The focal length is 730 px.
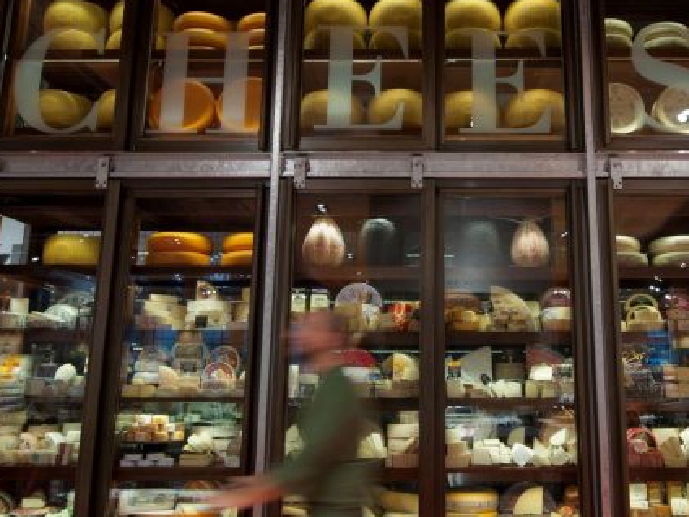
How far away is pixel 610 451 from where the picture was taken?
13.0 ft

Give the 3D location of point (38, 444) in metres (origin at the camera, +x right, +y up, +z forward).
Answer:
(-1.76, -1.07, 4.60)

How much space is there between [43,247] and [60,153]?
0.64 metres

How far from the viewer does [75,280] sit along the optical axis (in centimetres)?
481

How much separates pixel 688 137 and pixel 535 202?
101cm

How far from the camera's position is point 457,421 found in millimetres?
4263

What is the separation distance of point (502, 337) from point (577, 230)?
2.55ft

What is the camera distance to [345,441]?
2841 millimetres

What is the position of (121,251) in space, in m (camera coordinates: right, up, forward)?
(-1.31, 0.06, 4.60)

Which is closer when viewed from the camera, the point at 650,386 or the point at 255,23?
the point at 650,386

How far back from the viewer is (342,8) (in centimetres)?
482

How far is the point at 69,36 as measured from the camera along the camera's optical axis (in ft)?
16.5

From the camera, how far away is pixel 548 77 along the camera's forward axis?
15.2 feet

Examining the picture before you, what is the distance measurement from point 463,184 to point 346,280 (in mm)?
922

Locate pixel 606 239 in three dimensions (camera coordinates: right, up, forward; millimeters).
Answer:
(1554, 112, 4159)

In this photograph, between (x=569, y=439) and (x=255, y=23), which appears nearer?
(x=569, y=439)

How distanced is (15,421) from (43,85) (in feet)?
6.98

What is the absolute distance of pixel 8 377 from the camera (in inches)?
187

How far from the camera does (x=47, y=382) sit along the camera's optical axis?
468cm

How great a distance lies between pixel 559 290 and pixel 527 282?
21 centimetres

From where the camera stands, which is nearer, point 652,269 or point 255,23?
point 652,269
